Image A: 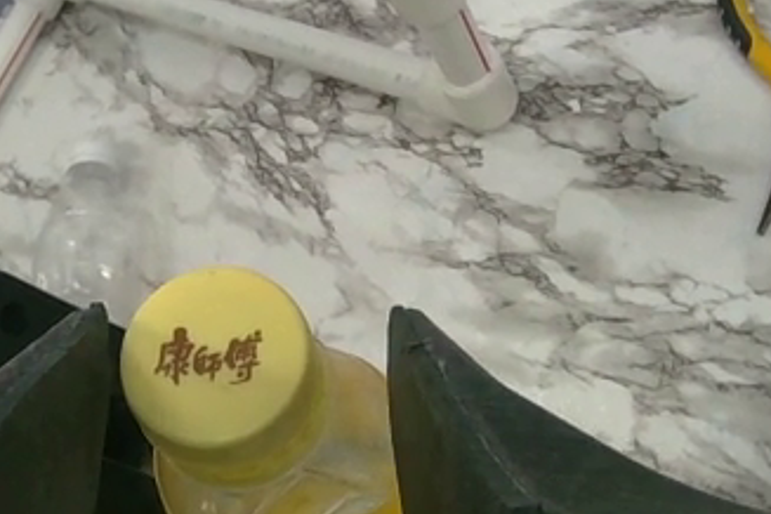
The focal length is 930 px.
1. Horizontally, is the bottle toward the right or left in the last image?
Left
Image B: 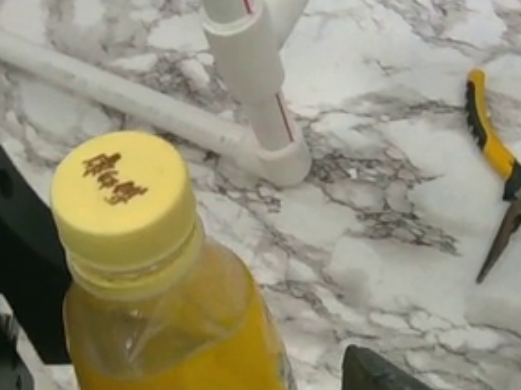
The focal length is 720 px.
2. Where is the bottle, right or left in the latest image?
Left
